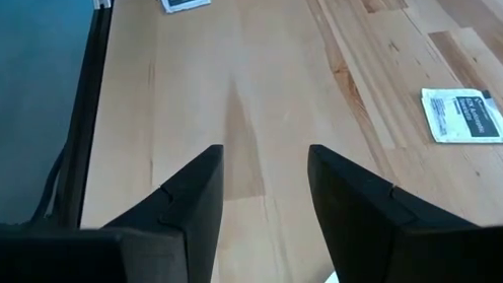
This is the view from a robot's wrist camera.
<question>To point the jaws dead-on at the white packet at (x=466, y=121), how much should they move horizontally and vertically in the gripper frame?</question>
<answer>right: 16.6 cm / down: 4.8 cm</answer>
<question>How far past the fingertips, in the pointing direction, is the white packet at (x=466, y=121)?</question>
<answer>approx. 13.6 cm</answer>
